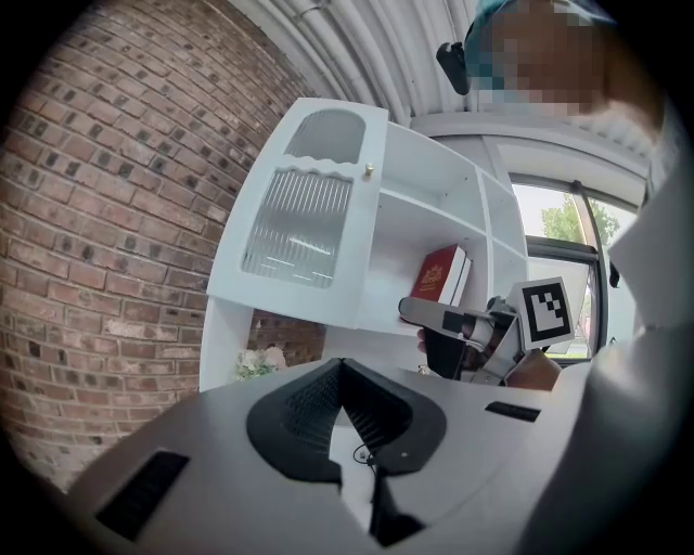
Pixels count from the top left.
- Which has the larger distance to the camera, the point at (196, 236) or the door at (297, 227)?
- the point at (196, 236)
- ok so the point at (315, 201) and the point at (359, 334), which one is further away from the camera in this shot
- the point at (359, 334)
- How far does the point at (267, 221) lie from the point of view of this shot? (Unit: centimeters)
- 30.8 cm
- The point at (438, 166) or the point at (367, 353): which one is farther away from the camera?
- the point at (367, 353)
